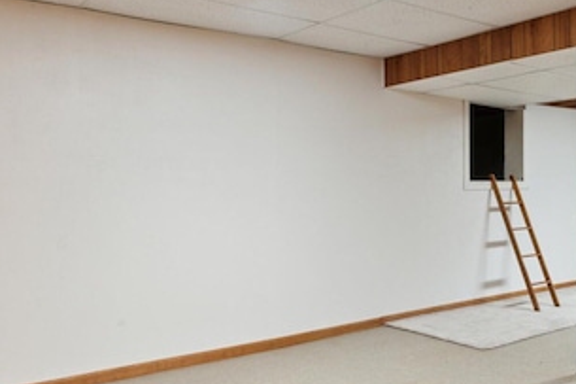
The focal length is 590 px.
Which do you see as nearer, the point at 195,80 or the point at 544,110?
the point at 195,80

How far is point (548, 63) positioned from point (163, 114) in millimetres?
2721

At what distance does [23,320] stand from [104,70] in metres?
1.59

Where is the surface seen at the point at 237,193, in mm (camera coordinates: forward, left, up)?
(4415, 351, -22)

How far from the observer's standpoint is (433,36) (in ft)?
14.1

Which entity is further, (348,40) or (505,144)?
(505,144)

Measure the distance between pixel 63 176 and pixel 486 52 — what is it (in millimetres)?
2924

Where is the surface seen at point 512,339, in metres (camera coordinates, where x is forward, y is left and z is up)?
(4.37, -1.76, -1.15)

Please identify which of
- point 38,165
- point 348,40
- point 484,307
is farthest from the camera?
point 484,307

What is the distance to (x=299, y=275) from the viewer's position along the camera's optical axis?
4.67m

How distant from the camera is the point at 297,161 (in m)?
4.69

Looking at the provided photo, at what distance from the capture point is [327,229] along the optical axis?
15.9 ft

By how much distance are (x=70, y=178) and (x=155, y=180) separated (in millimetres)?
514

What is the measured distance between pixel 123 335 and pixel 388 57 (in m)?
3.05

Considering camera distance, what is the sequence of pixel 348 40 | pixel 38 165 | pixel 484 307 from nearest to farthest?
pixel 38 165
pixel 348 40
pixel 484 307

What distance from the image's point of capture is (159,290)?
4098 mm

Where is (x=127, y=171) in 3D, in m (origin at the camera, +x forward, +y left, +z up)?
(4.03, 1.01, 0.12)

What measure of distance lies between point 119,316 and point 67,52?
167 cm

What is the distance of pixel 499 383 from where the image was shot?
3.42 m

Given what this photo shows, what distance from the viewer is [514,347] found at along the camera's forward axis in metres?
4.18

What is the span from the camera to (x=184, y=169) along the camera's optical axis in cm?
422

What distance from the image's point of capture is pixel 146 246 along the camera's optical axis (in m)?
4.07
